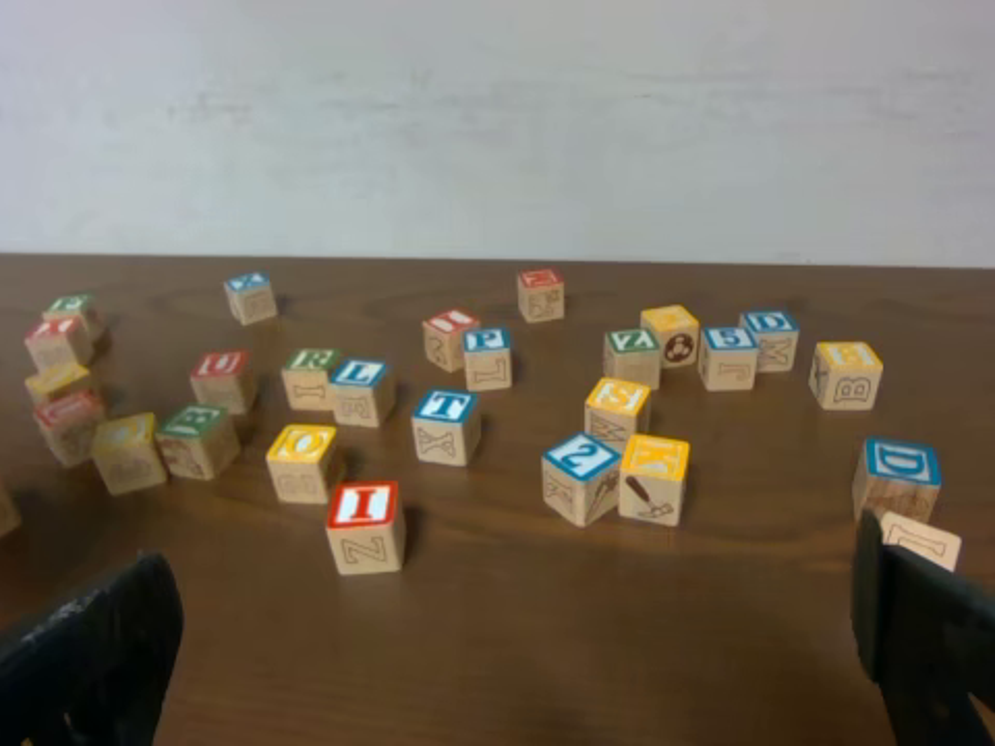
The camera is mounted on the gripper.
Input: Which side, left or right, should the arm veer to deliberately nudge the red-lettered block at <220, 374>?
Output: Left
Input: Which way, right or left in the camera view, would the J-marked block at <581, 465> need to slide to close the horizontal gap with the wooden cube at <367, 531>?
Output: Left
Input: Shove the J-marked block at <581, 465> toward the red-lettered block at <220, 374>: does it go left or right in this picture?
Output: Left
